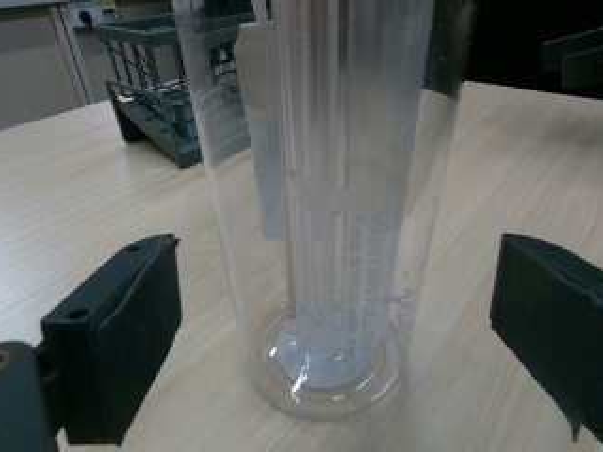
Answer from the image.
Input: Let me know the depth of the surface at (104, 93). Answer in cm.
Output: 162.7 cm
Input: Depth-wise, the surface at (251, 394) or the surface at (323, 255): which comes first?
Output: the surface at (323, 255)
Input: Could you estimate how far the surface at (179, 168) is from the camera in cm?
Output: 33.7 cm
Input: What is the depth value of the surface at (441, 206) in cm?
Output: 27.6 cm
